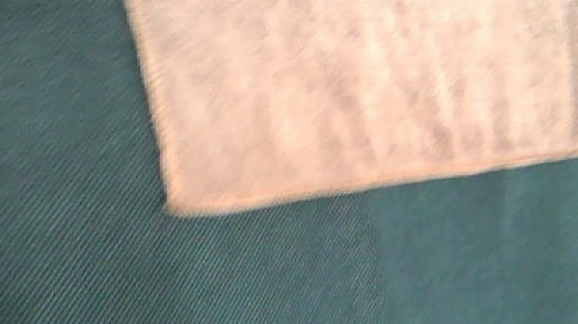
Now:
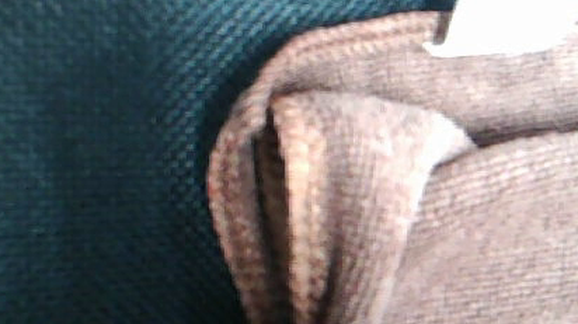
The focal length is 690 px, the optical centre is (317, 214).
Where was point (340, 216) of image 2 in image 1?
out of view
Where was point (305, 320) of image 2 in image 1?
out of view
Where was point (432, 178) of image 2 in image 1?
out of view
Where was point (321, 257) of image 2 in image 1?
out of view
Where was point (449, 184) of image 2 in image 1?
out of view
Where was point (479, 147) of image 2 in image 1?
out of view
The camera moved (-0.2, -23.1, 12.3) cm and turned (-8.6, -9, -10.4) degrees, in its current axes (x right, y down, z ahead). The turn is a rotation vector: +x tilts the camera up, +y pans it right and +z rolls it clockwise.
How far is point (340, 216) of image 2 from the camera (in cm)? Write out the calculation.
Same point in image 1: out of view, so can't triangulate
Estimated depth ≈ 10.7 cm
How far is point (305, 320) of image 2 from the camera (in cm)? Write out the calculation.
Same point in image 1: out of view, so can't triangulate
Estimated depth ≈ 10.7 cm
